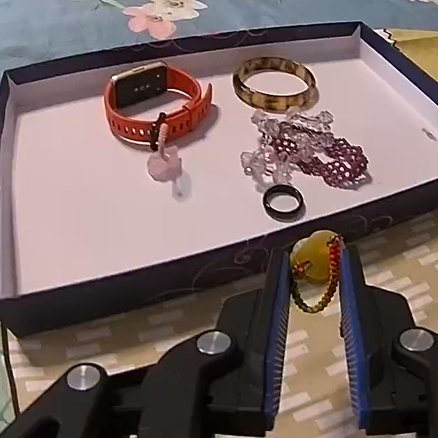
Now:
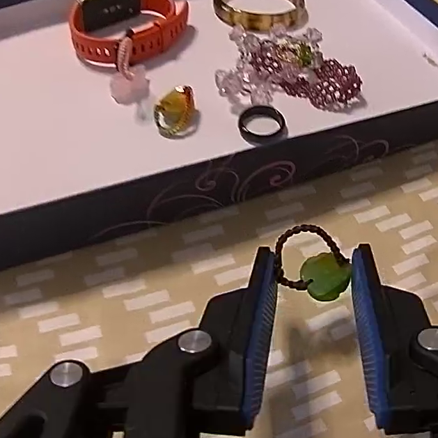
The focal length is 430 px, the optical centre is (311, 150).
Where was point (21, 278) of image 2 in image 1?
[80, 335]
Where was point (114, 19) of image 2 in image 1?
[143, 97]
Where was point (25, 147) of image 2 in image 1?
[73, 218]
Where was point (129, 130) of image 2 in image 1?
[168, 207]
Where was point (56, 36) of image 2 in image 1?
[89, 110]
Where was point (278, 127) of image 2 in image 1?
[297, 204]
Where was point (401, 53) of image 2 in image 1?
[402, 129]
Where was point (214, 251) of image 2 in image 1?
hidden
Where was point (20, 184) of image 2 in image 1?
[72, 252]
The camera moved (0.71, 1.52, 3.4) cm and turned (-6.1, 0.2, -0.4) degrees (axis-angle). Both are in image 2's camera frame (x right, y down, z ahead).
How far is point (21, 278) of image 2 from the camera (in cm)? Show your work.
Same point in image 1: (80, 335)
Lens distortion: too large to triangulate
Estimated depth ≈ 13.0 cm
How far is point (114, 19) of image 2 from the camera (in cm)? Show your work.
Same point in image 1: (143, 97)
Lens distortion: too large to triangulate
Estimated depth ≈ 24.3 cm
